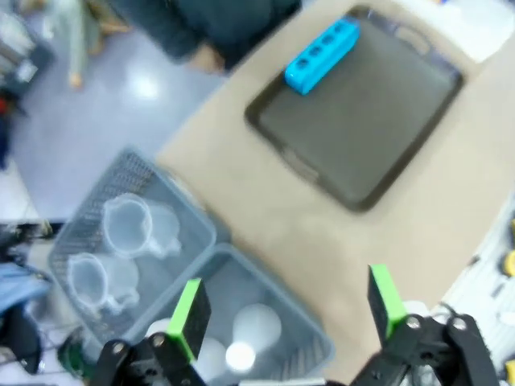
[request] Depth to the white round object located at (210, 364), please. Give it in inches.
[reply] 17.0 in
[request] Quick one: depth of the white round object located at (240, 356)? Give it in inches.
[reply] 13.9 in
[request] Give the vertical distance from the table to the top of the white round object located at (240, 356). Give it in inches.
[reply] 5.7 in
